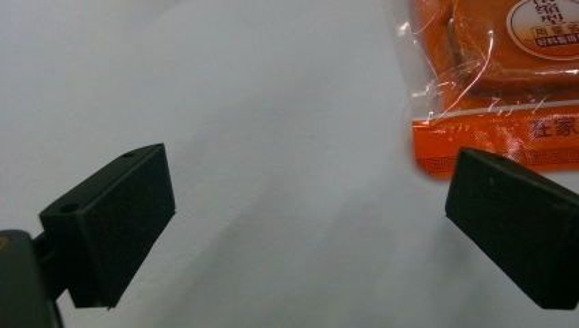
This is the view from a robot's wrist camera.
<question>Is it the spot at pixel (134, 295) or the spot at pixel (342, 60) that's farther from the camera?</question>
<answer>the spot at pixel (342, 60)</answer>
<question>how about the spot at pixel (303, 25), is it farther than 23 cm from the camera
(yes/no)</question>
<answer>no</answer>
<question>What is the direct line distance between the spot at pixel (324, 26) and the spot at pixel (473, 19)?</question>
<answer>7.6 cm</answer>
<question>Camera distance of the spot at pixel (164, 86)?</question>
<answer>16.7 cm</answer>
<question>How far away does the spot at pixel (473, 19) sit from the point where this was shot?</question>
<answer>14.5 cm</answer>
